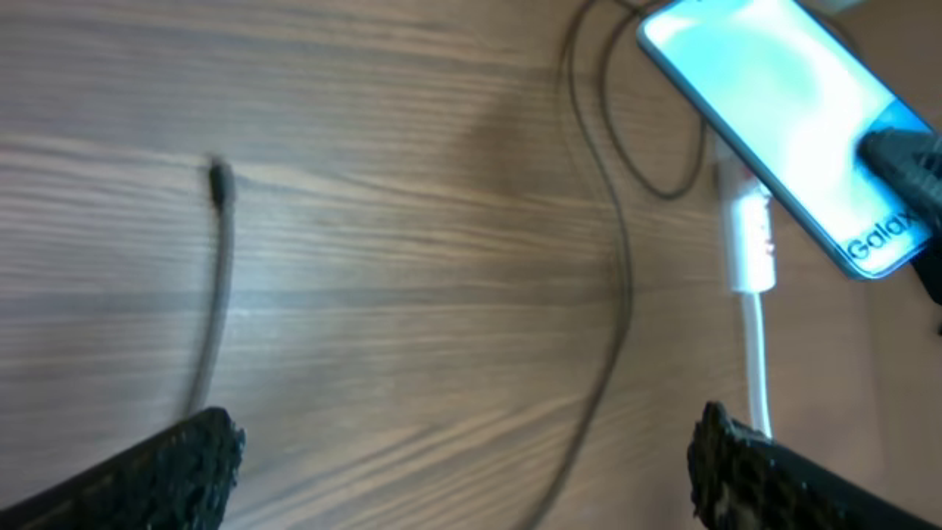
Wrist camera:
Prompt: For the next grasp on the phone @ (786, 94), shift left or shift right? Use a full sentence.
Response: Aligning the TCP with the phone @ (786, 94) requires a shift to the right.

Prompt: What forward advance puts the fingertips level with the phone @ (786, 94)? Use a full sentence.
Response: Only counting the approach direction, the phone @ (786, 94) is forward of the fingertip plane by 6.4 inches.

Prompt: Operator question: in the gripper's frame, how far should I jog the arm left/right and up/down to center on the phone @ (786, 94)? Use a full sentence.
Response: In the gripper's own frame, pointing the fingers straight at the phone @ (786, 94) calls for a shift of 5.8 inches to the right and 1.8 inches up.

